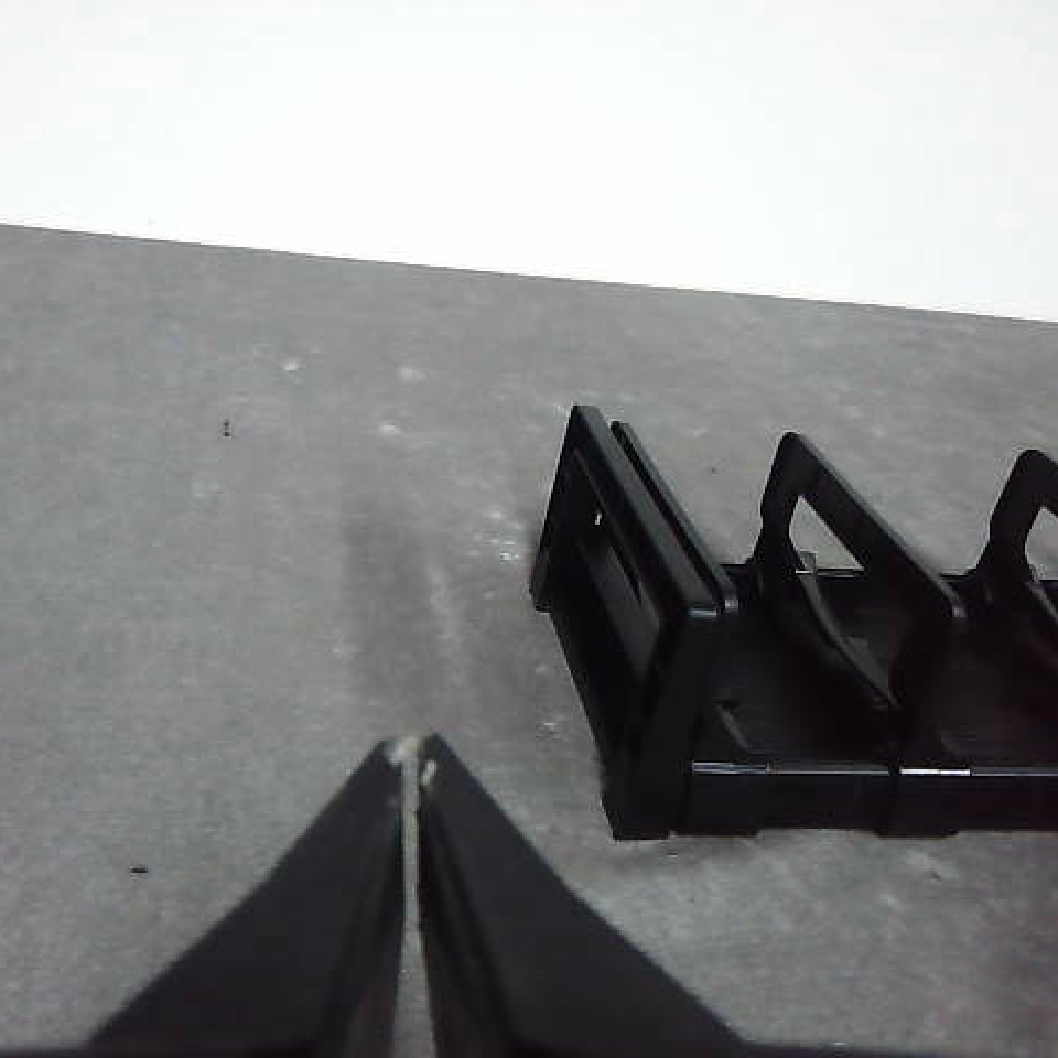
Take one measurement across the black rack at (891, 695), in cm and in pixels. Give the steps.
Actual size ≈ 12.0 cm
Edges: (815, 448), (815, 825)
Size in pixels = 825 - 448 = 377 px
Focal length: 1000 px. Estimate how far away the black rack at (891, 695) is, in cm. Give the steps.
Depth = focal length · actual size / size in pixels = 1000 · 12.0 / 377 = 31.8 cm
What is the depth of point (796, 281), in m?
0.744
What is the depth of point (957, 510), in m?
0.484
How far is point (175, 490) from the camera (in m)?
0.413
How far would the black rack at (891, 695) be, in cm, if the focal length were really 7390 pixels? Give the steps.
Depth = focal length · actual size / size in pixels = 7390 · 12.0 / 377 = 235.2 cm
